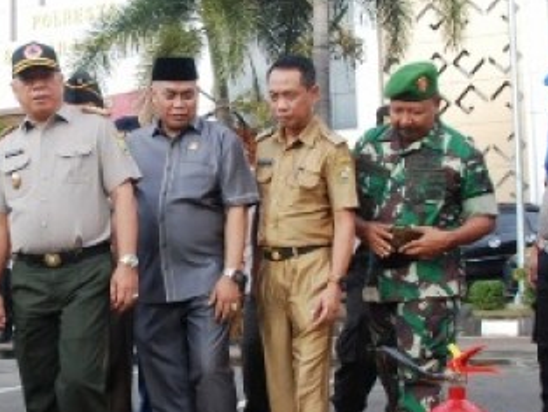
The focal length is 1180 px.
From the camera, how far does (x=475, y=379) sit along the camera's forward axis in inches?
392

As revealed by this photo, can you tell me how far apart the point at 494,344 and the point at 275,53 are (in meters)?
9.89

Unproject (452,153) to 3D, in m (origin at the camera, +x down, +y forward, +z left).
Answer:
(-0.23, 5.23, -0.77)

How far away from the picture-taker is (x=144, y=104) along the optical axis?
8024 millimetres

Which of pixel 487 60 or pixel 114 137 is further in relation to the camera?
pixel 487 60

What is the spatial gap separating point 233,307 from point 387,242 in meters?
0.76

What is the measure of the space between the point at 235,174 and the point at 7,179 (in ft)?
3.43

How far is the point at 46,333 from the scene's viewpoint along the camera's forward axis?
4897 millimetres

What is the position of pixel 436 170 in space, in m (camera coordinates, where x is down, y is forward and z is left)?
(-0.15, 5.20, -0.70)

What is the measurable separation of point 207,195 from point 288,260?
1.77 feet

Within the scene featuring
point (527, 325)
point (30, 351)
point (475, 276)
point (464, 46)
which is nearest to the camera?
point (30, 351)

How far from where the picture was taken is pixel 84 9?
129ft

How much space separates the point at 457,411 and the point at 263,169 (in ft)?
6.46

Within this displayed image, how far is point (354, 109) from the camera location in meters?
35.0

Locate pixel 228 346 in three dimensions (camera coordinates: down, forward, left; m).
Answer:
(0.64, 5.36, 0.21)

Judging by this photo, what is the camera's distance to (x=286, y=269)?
521 centimetres

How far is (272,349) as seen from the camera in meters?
5.22

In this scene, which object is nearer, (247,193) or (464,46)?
(247,193)

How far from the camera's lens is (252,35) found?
72.8ft

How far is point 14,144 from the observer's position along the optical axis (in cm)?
512

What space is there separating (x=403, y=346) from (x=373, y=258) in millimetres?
420

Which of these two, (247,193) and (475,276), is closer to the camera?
(247,193)

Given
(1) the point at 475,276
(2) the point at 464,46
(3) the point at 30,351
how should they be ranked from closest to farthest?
(3) the point at 30,351 < (1) the point at 475,276 < (2) the point at 464,46
